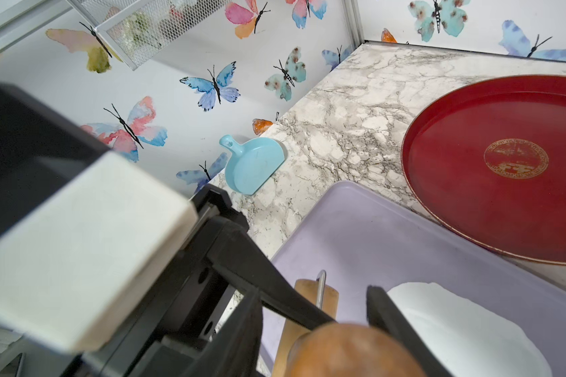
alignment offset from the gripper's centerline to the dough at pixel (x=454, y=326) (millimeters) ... right: 159, down: 161
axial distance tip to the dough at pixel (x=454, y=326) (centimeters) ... 9.0
